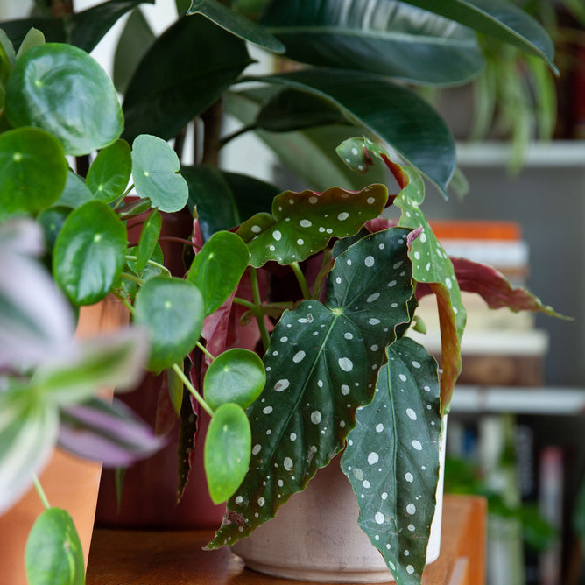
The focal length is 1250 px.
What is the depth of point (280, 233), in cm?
62.0
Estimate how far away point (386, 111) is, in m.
0.806
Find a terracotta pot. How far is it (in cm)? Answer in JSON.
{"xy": [59, 493], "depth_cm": 57.7}
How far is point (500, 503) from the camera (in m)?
1.693
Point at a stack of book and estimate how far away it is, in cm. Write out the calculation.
Pixel: (488, 327)
Edges: (474, 221), (503, 385)
Apparent size = √((503 - 474)² + (385 - 221)²) = 167 px
True size ≈ 23.0 cm
Distance = focal length · true size / apparent size = 1250 · 23.0 / 167 = 172.2 cm
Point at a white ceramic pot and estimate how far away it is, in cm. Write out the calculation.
Pixel: (327, 535)
Edges: (236, 553), (440, 509)
Apparent size = √((440 - 236)² + (553 - 509)²) = 209 px
True size ≈ 10.8 cm
Distance = focal length · true size / apparent size = 1250 · 10.8 / 209 = 64.6 cm
